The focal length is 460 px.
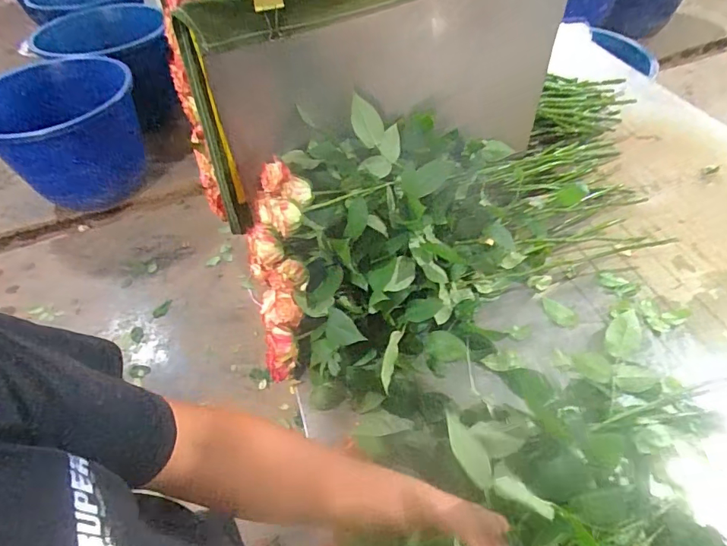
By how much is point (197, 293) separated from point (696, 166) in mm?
1553

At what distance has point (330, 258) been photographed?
0.607 meters

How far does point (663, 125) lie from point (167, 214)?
1840 millimetres

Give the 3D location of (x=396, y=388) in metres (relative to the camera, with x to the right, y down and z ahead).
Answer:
(0.043, 0.152, 0.608)

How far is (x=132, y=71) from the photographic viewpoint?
6.569 feet

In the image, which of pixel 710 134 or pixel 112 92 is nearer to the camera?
pixel 710 134

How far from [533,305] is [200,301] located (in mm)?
1347

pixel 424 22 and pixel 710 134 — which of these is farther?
pixel 710 134

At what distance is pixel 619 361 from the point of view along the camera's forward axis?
2.024 ft

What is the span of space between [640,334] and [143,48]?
210.0 centimetres

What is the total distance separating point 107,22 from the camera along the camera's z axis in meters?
2.322

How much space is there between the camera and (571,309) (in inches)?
27.00

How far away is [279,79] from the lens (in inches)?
22.73

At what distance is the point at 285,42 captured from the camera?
0.548 metres

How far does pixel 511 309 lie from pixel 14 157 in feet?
6.784

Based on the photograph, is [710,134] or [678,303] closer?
[678,303]

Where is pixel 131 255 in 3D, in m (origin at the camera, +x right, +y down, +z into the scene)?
(-0.953, -0.073, 1.915)

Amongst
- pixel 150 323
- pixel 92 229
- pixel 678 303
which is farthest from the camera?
pixel 92 229

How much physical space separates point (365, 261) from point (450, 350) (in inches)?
6.35

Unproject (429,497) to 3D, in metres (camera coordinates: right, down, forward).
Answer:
(0.058, 0.199, 0.411)

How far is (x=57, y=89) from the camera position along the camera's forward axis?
6.219ft

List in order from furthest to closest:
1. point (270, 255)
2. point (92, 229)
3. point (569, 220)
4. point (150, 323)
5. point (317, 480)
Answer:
1. point (92, 229)
2. point (150, 323)
3. point (569, 220)
4. point (270, 255)
5. point (317, 480)

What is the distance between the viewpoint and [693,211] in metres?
0.812
